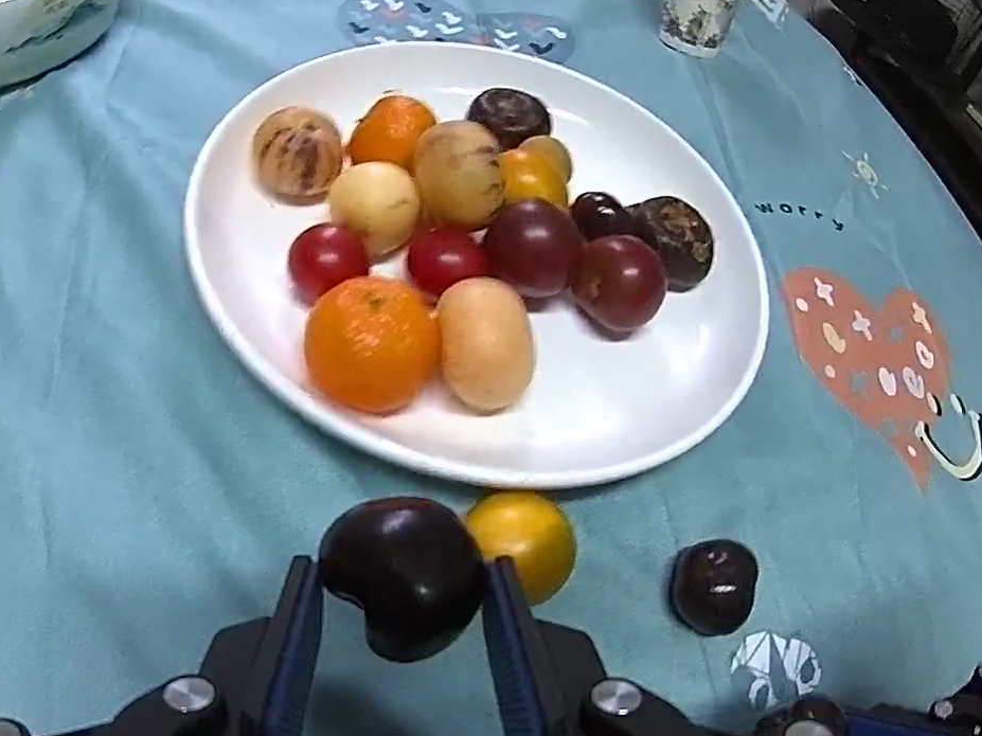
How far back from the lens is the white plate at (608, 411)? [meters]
0.246 meters
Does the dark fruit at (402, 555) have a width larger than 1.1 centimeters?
Yes
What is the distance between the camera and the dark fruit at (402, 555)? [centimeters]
11.2 centimeters
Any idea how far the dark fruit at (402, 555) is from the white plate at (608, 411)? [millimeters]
159 millimeters
